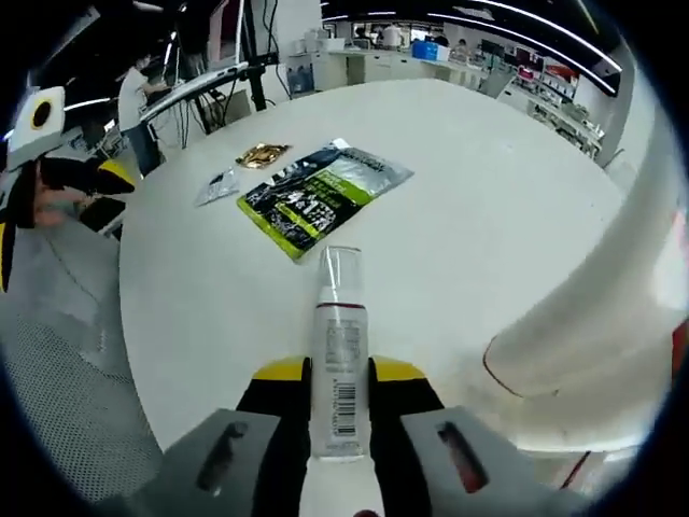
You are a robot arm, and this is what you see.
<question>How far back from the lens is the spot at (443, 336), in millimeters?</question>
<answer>127 mm.</answer>
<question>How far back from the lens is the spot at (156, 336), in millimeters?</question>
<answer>134 mm.</answer>
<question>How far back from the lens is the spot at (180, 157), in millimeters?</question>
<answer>338 mm.</answer>
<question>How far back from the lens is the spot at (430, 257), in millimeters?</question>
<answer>163 mm.</answer>
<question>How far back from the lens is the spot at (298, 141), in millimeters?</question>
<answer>294 mm.</answer>
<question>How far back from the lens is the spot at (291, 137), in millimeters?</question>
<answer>307 mm.</answer>
